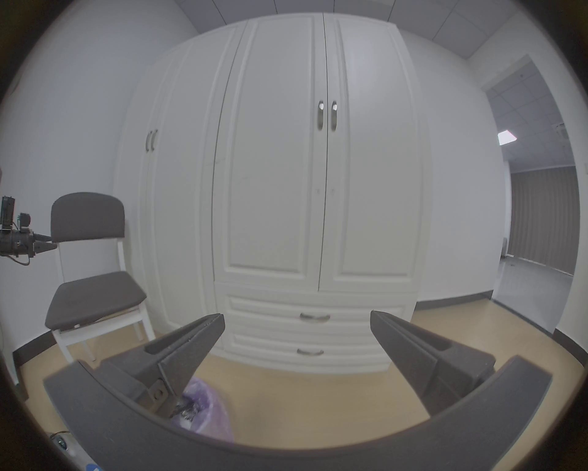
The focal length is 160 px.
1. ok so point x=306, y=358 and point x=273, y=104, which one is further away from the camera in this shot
point x=306, y=358
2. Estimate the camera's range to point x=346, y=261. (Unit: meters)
0.511m
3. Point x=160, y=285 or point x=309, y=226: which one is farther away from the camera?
point x=160, y=285
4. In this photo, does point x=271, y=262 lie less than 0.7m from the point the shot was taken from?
yes
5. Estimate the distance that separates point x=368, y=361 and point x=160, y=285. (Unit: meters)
1.025m
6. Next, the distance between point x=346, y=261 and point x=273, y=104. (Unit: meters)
0.604m
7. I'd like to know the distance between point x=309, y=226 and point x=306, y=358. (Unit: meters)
0.557m
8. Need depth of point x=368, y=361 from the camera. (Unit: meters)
0.549m
